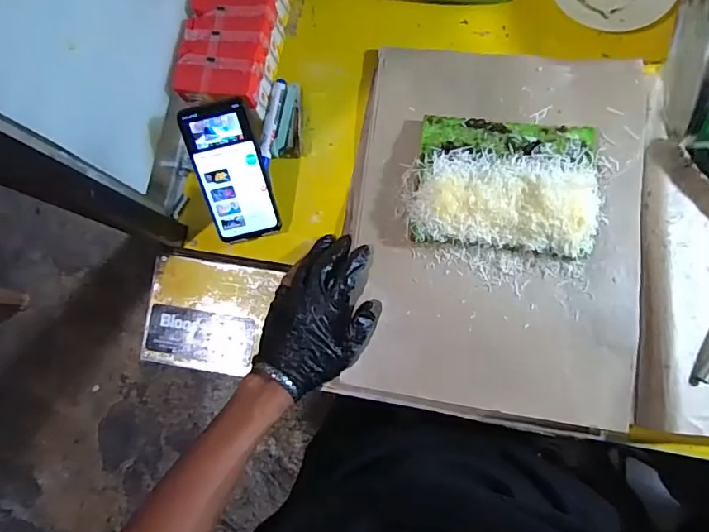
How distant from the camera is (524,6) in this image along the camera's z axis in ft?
1.91

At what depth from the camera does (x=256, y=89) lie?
542 mm

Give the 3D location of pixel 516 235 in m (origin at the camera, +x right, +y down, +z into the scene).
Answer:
(0.168, -0.032, 0.510)

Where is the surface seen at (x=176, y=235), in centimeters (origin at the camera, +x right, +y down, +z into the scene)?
(-20.3, -3.5, 55.8)

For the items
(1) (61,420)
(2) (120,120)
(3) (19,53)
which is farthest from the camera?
(1) (61,420)

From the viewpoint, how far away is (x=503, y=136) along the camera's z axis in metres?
0.54

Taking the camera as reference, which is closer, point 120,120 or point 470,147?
point 120,120

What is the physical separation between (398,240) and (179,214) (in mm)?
266

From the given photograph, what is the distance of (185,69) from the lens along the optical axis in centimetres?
52.4

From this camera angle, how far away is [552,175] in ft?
1.68

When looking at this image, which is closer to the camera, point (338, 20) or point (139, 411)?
point (338, 20)

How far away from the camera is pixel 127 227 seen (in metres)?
0.48

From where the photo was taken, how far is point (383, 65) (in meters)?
0.58

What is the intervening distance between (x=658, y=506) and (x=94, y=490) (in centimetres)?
166.9

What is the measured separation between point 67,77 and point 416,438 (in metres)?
0.45

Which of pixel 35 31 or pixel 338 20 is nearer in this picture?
pixel 35 31

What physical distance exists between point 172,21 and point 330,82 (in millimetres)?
191

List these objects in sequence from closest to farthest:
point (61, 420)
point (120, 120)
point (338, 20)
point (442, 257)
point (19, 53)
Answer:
point (19, 53) < point (120, 120) < point (442, 257) < point (338, 20) < point (61, 420)

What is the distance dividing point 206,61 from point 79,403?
1.45 meters

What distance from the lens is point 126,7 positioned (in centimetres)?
44.7

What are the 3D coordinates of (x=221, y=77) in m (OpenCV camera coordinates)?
(-0.144, -0.203, 0.519)

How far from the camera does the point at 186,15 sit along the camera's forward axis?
54.0 centimetres

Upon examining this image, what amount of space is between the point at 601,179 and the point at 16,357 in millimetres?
1679
